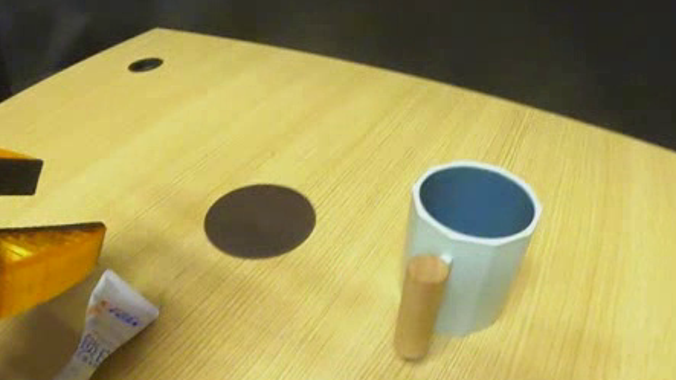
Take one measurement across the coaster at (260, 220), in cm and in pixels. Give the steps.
Actual span ≈ 9.3 cm
Opposite edges: (205, 221), (315, 221)
Apparent span = 315 - 205 = 110 px
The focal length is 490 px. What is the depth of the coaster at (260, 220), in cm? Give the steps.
Depth = focal length * actual span / apparent span = 490 * 9.3 / 110 = 41.4 cm
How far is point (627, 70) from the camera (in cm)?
45.3
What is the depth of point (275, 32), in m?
0.63
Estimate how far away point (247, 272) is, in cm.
35.0
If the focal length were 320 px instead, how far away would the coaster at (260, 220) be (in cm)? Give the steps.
Depth = focal length * actual span / apparent span = 320 * 9.3 / 110 = 27.1 cm
